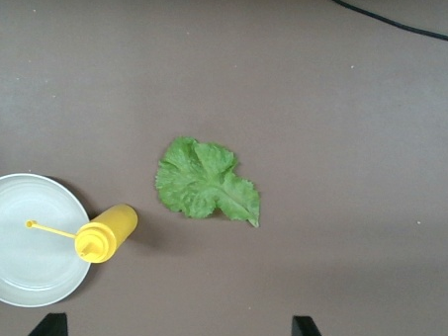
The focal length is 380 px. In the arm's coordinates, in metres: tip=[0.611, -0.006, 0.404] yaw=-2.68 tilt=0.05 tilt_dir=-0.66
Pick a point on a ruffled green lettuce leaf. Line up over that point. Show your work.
Ruffled green lettuce leaf: pixel (206, 182)
Going straight down, the gripper lands at: (204, 209)
Gap right in the image: about 0.003 m
Gap up in the image: about 0.038 m
Image right, in the arm's axes = (cos(yaw), sin(yaw)) = (cos(-2.68), sin(-2.68)) = (-0.895, -0.445)
Image up, in the arm's axes = (-sin(yaw), cos(yaw)) = (0.445, -0.895)
Move = gap right * image right + gap up * image up = 0.003 * (-0.895, -0.445) + 0.038 * (0.445, -0.895) = (0.014, -0.035) m
Goal = tip + move = (0.611, -0.006) + (0.014, -0.035) = (0.625, -0.041) m
Distance to move = sqrt(0.014^2 + (-0.035)^2) = 0.038 m
Lined up before moving (within 0.02 m)? 0.038 >= 0.02, so no
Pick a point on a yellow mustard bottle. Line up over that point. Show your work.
Yellow mustard bottle: pixel (107, 233)
Going straight down, the gripper lands at: (204, 209)
Gap right in the image: about -0.107 m
Gap up in the image: about -0.011 m
Image right, in the arm's axes = (cos(yaw), sin(yaw)) = (cos(-2.68), sin(-2.68)) = (-0.895, -0.445)
Image up, in the arm's axes = (-sin(yaw), cos(yaw)) = (0.445, -0.895)
Move = gap right * image right + gap up * image up = -0.107 * (-0.895, -0.445) + (-0.011) * (0.445, -0.895) = (0.091, 0.057) m
Goal = tip + move = (0.611, -0.006) + (0.091, 0.057) = (0.702, 0.051) m
Distance to move = sqrt(0.091^2 + 0.057^2) = 0.107 m
Lined up before moving (within 0.02 m)? 0.107 >= 0.02, so no
